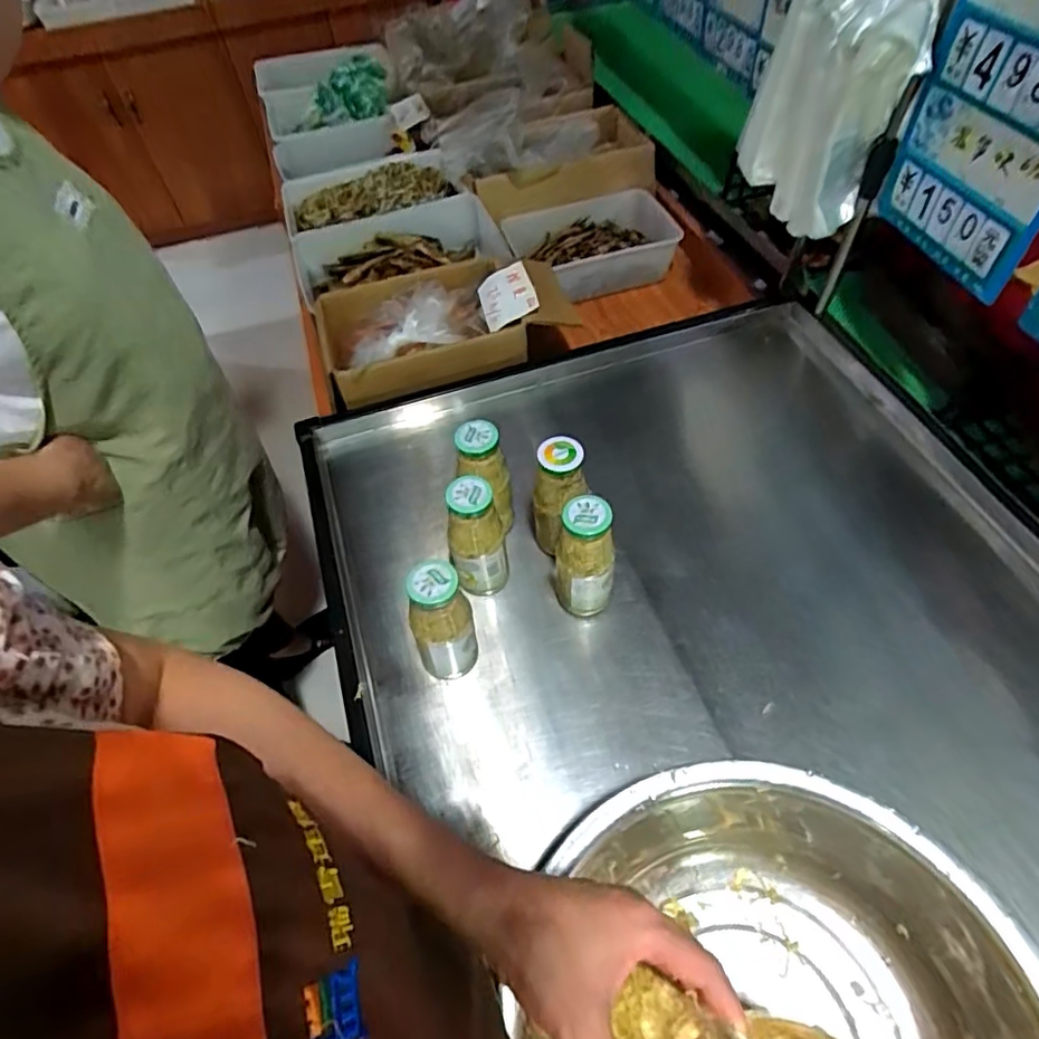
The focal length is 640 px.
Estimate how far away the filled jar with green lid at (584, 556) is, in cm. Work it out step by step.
Endpoints: (587, 494), (582, 618)
True span ≈ 13.9 cm
Span in pixels = √((587 − 582)² + (618 − 494)²) = 124 px
Depth = focal length × true span ÷ span in pixels = 640 × 13.9 ÷ 124 = 71.7 cm
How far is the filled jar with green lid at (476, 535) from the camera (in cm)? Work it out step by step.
Endpoints: (469, 474), (483, 596)
True span ≈ 14.3 cm
Span in pixels = √((483 − 469)² + (596 − 474)²) = 123 px
Depth = focal length × true span ÷ span in pixels = 640 × 14.3 ÷ 123 = 74.4 cm
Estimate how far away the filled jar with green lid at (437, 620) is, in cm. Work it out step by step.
Endpoints: (426, 561), (455, 679)
True span ≈ 12.8 cm
Span in pixels = √((455 − 426)² + (679 − 561)²) = 122 px
Depth = focal length × true span ÷ span in pixels = 640 × 12.8 ÷ 122 = 67.1 cm
